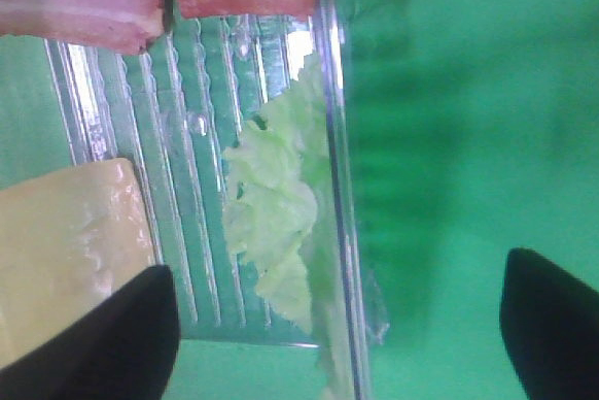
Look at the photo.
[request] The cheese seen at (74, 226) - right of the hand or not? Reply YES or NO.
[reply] NO.
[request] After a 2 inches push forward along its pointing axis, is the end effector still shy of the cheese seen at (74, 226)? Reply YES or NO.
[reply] YES.
